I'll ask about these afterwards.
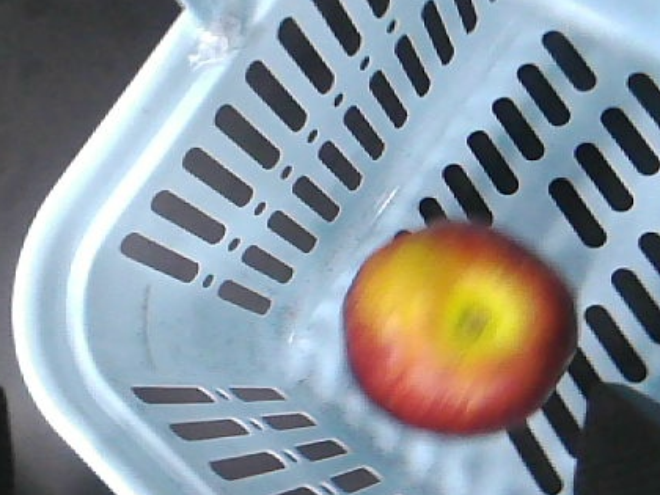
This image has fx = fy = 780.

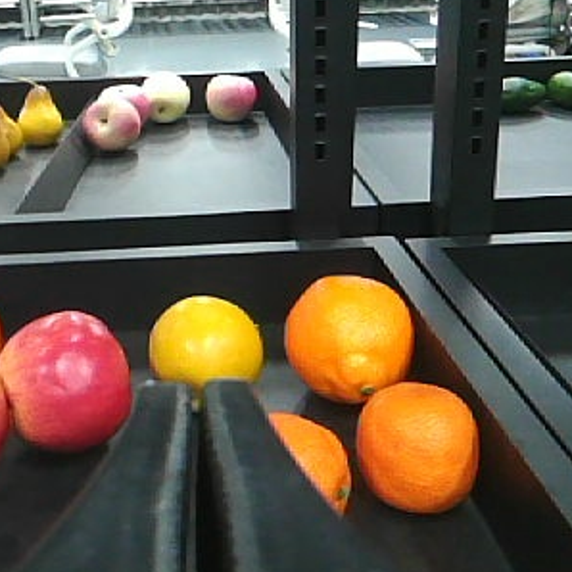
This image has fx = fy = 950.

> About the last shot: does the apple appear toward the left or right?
left
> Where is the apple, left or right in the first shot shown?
right
